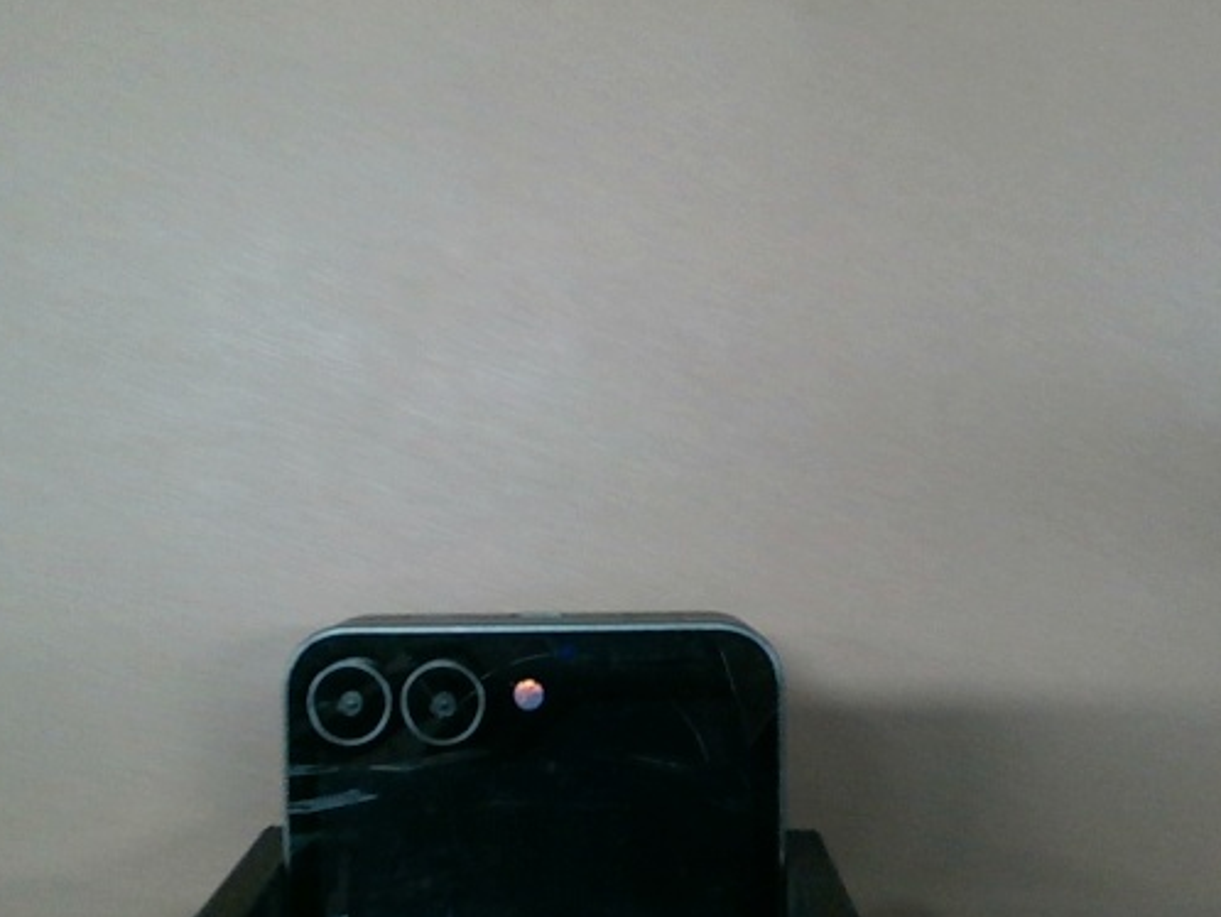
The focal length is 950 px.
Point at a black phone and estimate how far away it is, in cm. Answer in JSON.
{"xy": [535, 800], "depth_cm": 13.4}
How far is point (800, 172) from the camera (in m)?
0.172
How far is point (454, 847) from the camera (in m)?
0.134
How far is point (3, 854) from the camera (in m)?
0.167
